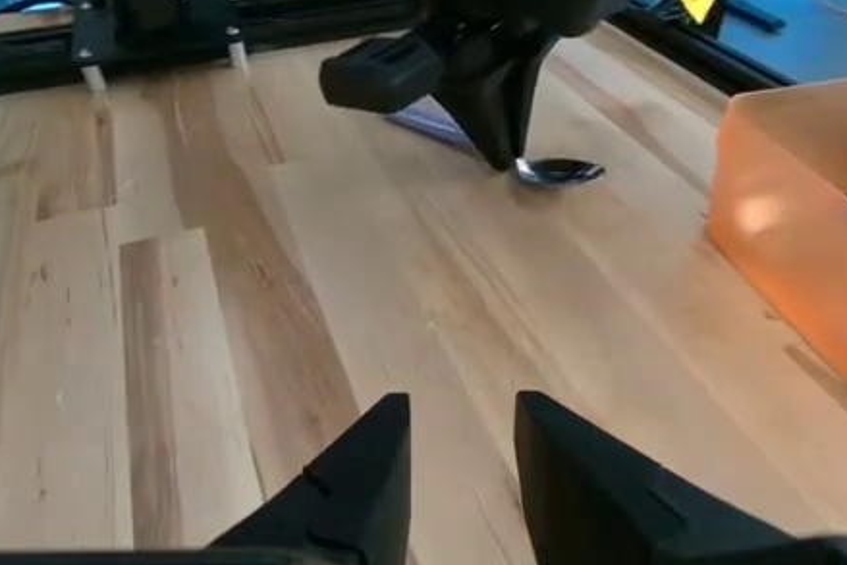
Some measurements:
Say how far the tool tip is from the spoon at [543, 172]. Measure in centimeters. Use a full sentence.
Right now, the spoon at [543, 172] is 28.2 cm from the gripper tips.
